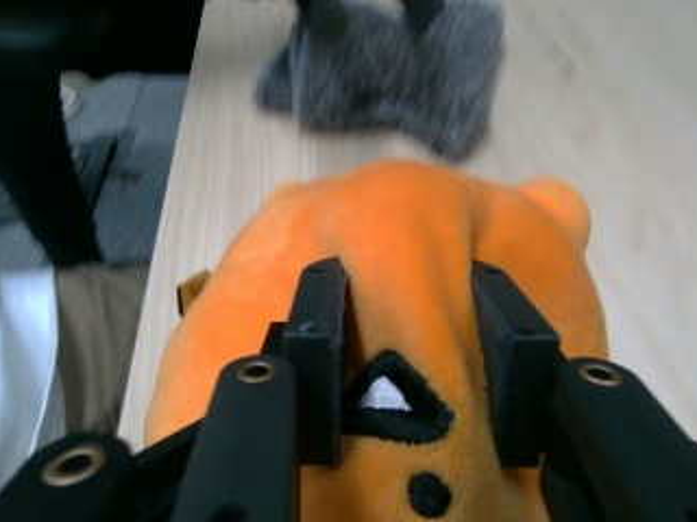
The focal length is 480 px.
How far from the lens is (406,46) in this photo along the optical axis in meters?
0.268

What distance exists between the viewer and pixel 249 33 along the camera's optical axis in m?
0.376

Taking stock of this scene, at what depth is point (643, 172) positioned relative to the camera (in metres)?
0.254

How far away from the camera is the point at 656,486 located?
0.047m

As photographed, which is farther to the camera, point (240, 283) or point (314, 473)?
point (240, 283)

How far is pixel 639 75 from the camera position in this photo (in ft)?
1.014

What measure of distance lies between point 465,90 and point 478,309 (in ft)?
0.688

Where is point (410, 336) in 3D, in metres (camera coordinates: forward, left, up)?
(0.079, -0.010, -0.013)

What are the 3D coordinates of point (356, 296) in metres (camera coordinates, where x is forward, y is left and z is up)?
(0.086, -0.001, -0.007)

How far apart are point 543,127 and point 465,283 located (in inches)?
9.21

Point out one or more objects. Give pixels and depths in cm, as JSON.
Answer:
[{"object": "black triangle", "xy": [388, 396], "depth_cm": 7.7}, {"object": "orange plush", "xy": [414, 249], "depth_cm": 8.6}]

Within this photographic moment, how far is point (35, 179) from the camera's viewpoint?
1.377 feet

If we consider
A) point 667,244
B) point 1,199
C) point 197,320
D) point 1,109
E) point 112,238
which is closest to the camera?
point 197,320

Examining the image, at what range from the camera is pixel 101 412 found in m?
0.292

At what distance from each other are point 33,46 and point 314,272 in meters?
0.310

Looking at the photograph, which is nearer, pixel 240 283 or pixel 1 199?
pixel 240 283

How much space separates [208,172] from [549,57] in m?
0.246

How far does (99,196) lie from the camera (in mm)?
1250
